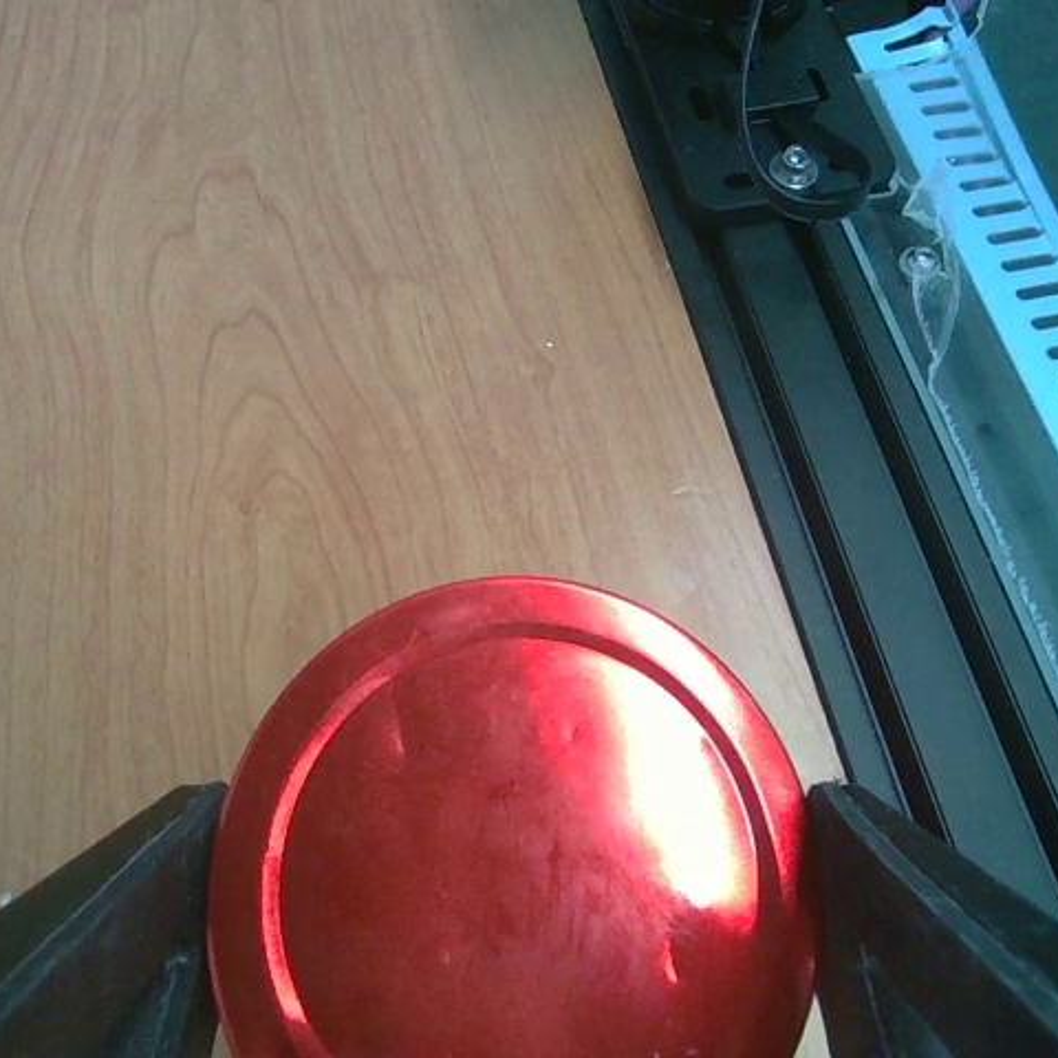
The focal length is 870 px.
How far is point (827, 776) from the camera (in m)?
0.214
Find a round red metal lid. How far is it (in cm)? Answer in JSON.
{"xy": [510, 836], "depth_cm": 8.4}
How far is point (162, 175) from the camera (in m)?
0.291
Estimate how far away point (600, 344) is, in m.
0.263
